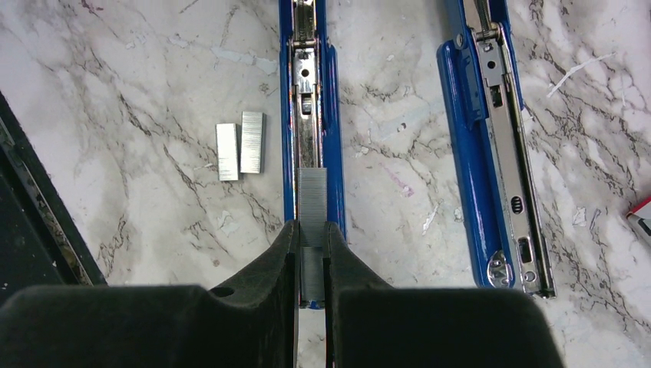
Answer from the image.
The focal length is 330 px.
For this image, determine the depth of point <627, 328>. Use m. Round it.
0.19 m.
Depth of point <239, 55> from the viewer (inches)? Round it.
8 in.
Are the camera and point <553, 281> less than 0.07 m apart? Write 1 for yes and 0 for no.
0
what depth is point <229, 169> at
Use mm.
194 mm.
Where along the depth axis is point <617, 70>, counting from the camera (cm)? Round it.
18 cm.
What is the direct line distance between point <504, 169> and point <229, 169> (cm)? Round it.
15 cm.
